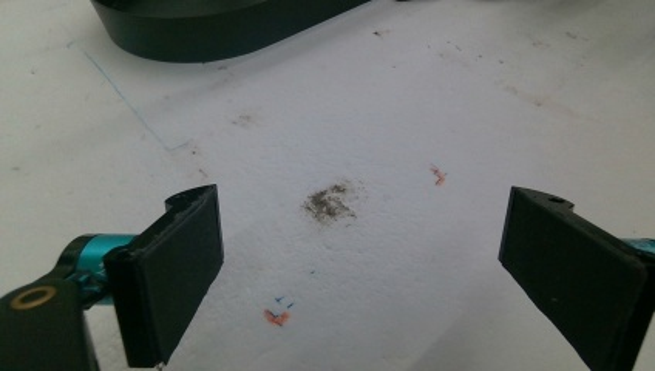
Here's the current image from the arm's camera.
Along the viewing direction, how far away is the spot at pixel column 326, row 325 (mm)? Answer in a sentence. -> Relative to the camera, the spot at pixel column 326, row 325 sits at a depth of 122 millimeters.
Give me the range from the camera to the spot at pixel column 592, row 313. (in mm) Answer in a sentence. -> The distance between the lens and the spot at pixel column 592, row 313 is 67 millimeters.
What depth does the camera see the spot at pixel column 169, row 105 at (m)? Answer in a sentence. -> The spot at pixel column 169, row 105 lies at roughly 0.196 meters from the camera.
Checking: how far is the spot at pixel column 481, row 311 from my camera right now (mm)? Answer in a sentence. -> From the viewpoint of this photo, the spot at pixel column 481, row 311 is 126 millimeters away.
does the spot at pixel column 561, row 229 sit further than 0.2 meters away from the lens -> No
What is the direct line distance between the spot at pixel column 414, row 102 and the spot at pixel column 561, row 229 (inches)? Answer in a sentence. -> The direct distance between the spot at pixel column 414, row 102 and the spot at pixel column 561, row 229 works out to 5.4 inches.
